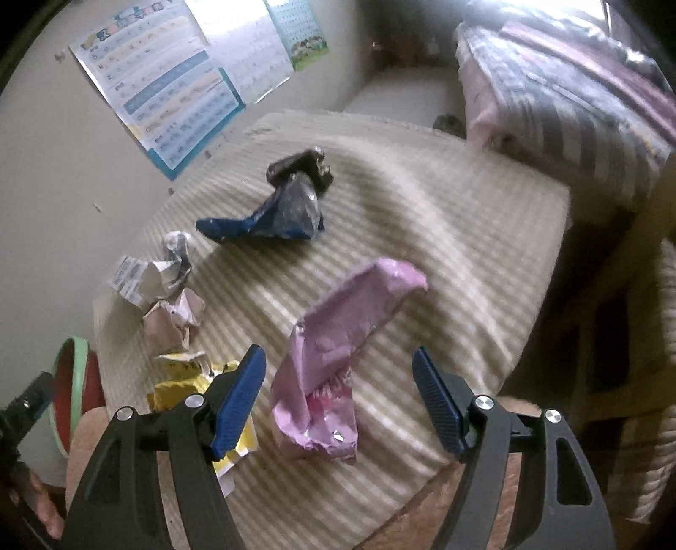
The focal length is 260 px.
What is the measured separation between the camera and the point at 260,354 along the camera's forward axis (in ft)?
0.36

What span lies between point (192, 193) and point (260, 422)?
1.206 feet

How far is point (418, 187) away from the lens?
0.23m

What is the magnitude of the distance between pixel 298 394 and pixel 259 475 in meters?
0.08

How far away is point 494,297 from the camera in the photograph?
6.26 inches

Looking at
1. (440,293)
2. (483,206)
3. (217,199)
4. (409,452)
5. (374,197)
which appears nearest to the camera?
(409,452)

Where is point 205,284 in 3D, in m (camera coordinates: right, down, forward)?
(-0.137, 0.000, 0.246)

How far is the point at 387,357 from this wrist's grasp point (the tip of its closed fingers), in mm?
48

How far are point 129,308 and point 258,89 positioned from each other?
2.964 ft

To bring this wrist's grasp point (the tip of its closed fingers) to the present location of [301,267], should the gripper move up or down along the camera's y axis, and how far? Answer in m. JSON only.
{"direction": "up", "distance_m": 0.052}

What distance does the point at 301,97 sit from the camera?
3.166 feet

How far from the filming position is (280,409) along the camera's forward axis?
0.429 feet

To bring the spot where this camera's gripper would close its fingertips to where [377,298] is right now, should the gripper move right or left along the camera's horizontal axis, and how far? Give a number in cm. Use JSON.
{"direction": "right", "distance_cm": 2.1}

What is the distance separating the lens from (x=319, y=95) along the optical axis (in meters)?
1.07

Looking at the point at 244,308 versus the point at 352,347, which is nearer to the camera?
the point at 352,347

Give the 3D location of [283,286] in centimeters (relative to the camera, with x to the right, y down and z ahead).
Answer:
(-4.5, 0.1, 21.5)

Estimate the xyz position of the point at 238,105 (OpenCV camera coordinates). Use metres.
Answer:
(-0.344, -0.626, 0.698)

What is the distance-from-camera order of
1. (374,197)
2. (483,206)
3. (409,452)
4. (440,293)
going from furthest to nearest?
(374,197), (483,206), (440,293), (409,452)

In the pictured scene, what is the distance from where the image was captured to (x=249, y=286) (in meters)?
0.22

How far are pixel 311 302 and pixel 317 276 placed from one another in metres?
0.02

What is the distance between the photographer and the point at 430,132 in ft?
0.87

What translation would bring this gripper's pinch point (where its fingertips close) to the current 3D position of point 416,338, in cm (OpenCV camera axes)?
(5.0, -0.2, 3.3)

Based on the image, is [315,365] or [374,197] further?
[374,197]

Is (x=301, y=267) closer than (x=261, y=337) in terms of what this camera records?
No

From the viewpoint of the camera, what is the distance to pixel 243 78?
66.4cm

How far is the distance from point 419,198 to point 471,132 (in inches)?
6.59

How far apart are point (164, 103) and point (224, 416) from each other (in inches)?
31.67
